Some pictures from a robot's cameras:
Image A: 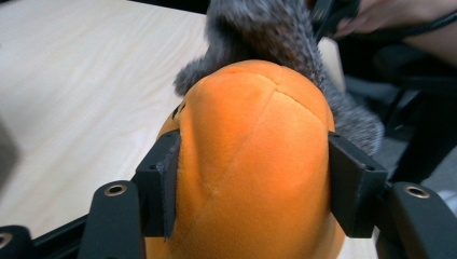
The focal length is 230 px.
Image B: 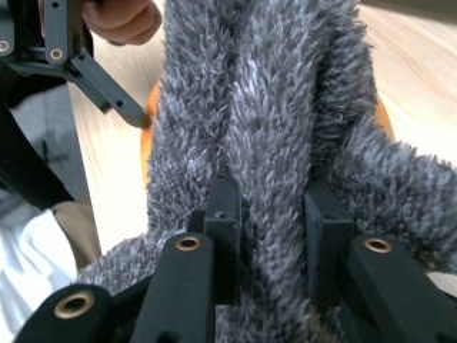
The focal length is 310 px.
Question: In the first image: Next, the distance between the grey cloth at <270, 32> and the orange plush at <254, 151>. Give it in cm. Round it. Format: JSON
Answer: {"estimate_cm": 6}

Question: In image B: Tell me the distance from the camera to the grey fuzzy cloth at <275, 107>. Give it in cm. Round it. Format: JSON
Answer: {"estimate_cm": 8}

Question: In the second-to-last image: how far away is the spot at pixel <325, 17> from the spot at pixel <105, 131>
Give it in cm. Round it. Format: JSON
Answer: {"estimate_cm": 23}

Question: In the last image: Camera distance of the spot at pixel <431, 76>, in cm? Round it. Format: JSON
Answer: {"estimate_cm": 22}

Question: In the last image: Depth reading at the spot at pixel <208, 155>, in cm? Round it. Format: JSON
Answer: {"estimate_cm": 9}

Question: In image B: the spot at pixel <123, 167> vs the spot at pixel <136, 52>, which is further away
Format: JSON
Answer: {"estimate": "spot at pixel <136, 52>"}

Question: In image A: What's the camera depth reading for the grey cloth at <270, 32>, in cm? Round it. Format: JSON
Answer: {"estimate_cm": 11}

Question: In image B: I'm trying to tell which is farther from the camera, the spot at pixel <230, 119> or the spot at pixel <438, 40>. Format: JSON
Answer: {"estimate": "spot at pixel <438, 40>"}

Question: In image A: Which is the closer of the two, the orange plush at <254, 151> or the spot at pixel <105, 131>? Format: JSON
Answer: {"estimate": "orange plush at <254, 151>"}

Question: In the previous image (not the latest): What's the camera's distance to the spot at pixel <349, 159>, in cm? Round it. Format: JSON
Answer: {"estimate_cm": 8}

